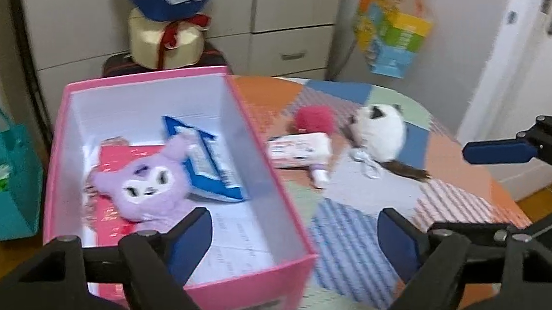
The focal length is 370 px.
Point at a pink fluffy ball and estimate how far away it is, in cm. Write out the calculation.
Position in the image: (317, 118)
Endpoints: (293, 117), (337, 121)
Size in the image = √((337 - 293)² + (121 - 117)²) = 44 px
Physical size ≈ 6.4 cm
Distance = focal length × physical size / size in the image = 370 × 6.4 / 44 = 53.8 cm
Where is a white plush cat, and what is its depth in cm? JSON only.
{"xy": [378, 124], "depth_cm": 50.9}
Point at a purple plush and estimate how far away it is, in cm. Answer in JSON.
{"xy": [148, 190], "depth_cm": 32.3}
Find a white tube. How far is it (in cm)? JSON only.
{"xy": [298, 151], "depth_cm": 48.3}
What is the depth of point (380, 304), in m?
0.350
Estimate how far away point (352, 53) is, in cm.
136.1
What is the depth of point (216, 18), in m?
1.126
